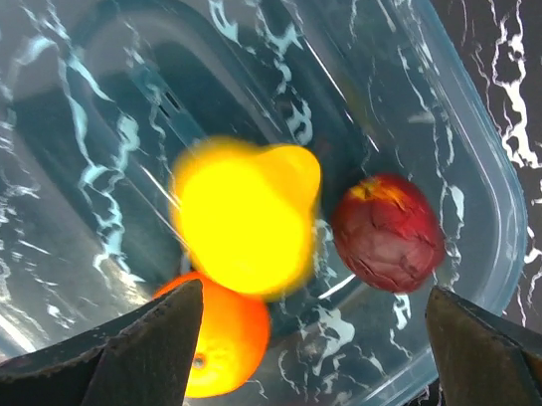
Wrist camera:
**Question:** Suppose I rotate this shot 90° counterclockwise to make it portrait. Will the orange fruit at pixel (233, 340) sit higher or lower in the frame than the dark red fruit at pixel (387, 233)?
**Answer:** Lower

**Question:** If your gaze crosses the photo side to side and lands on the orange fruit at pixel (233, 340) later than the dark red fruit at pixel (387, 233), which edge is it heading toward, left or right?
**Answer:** Left

